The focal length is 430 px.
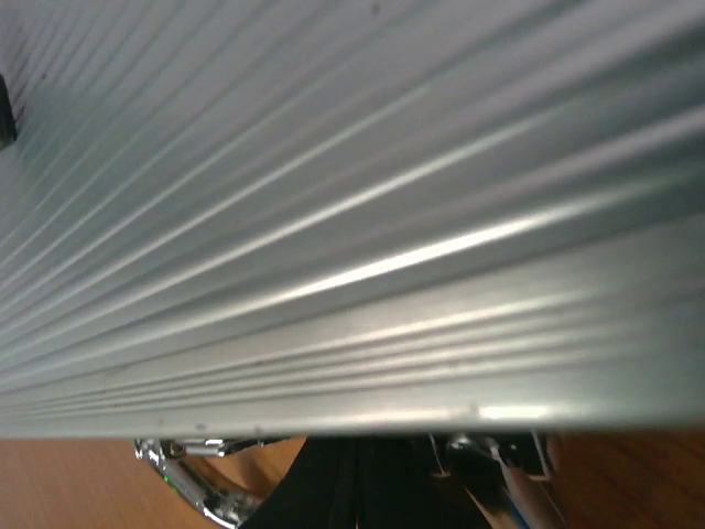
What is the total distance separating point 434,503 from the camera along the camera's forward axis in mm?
53

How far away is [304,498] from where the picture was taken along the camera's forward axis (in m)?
0.053

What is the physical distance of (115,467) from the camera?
0.602 ft

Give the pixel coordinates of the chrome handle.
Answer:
[193, 497]

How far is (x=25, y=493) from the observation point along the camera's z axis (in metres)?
0.257

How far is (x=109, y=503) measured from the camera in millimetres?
186
